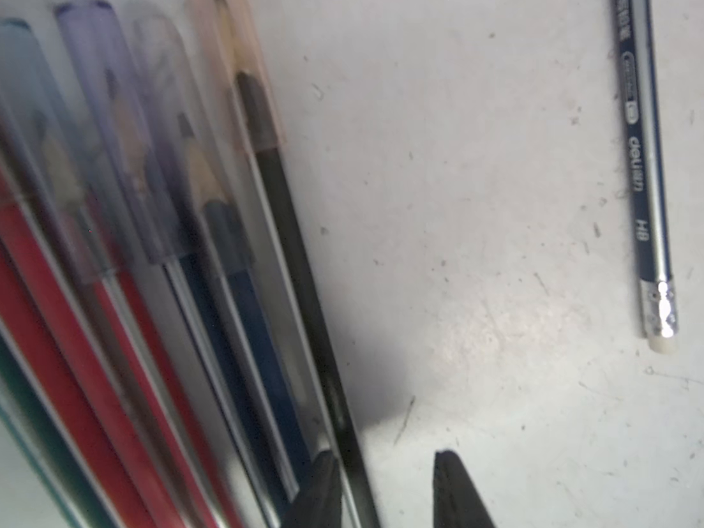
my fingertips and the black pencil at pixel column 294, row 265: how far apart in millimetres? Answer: 49
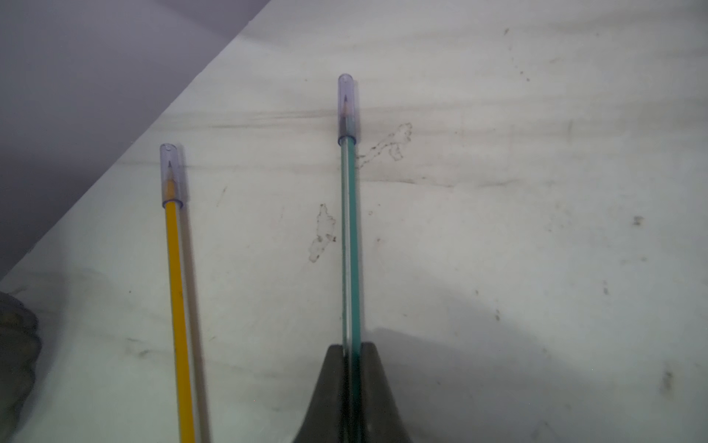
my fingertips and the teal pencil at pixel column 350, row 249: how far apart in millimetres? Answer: 42
